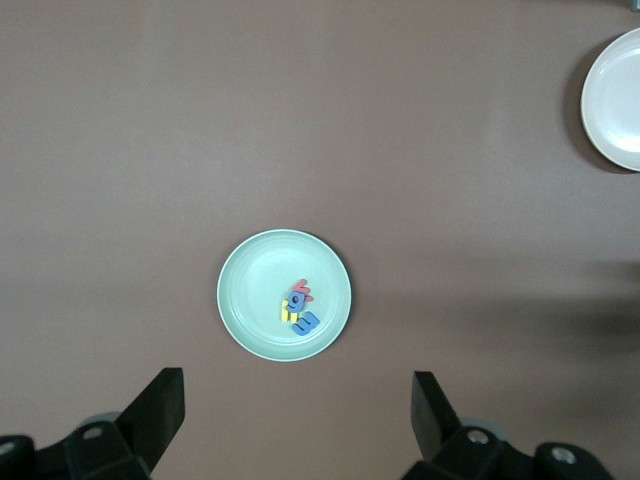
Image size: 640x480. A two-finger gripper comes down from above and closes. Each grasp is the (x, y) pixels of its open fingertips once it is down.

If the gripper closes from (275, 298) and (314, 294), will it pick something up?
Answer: Yes

